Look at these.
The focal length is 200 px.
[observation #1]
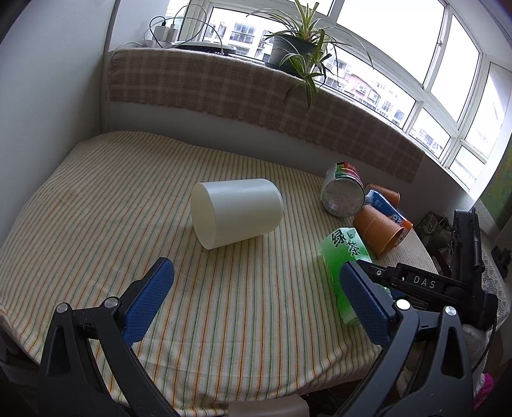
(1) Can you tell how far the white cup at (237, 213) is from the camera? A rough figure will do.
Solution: approximately 20 centimetres
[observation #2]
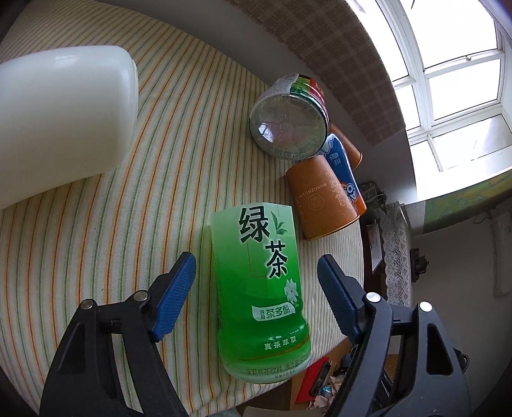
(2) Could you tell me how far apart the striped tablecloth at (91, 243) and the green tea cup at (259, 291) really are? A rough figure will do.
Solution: approximately 10 centimetres
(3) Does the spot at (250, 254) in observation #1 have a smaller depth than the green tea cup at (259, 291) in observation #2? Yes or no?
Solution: no
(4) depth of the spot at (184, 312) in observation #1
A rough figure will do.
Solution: approximately 16 centimetres
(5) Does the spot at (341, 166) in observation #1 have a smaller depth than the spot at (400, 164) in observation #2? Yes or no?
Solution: yes
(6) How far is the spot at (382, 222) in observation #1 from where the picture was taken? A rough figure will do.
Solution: approximately 29 centimetres
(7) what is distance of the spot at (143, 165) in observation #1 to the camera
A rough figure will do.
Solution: approximately 29 centimetres
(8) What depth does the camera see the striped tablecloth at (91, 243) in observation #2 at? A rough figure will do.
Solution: approximately 9 centimetres
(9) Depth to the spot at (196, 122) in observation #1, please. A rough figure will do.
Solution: approximately 41 centimetres
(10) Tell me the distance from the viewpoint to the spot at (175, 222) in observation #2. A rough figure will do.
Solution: approximately 13 centimetres
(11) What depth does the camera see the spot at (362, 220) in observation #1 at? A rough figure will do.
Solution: approximately 32 centimetres
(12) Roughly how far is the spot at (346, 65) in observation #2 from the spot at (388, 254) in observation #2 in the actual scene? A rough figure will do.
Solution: approximately 102 centimetres
